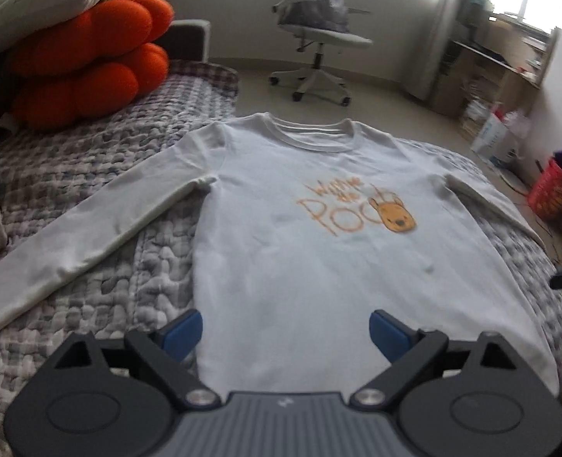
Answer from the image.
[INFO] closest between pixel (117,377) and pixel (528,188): pixel (117,377)
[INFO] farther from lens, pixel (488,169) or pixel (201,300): pixel (488,169)
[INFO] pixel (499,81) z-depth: 1.56 m
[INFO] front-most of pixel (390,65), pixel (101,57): pixel (101,57)
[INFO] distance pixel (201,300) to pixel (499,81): 2.54 m
